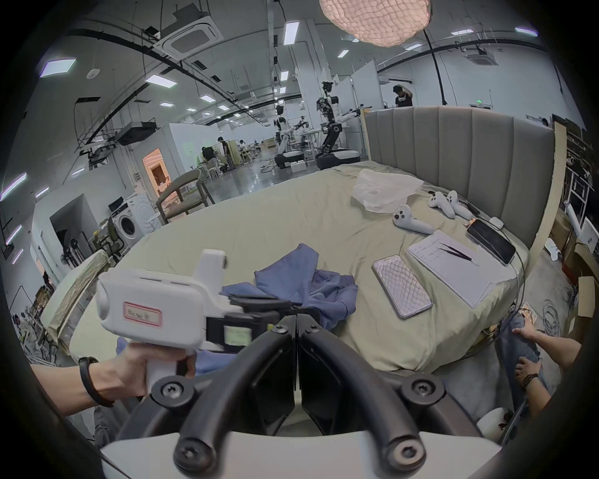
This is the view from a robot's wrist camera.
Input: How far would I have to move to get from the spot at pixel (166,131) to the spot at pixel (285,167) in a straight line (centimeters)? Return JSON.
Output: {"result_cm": 568.3}
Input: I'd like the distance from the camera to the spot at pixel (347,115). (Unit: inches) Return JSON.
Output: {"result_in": 83.6}
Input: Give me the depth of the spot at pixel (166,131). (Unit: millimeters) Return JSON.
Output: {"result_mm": 4857}
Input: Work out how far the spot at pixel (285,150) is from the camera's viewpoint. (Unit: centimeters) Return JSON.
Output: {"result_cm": 404.0}
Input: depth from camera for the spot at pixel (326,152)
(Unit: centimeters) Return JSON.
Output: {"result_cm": 260.6}
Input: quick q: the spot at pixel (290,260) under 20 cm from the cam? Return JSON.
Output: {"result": false}
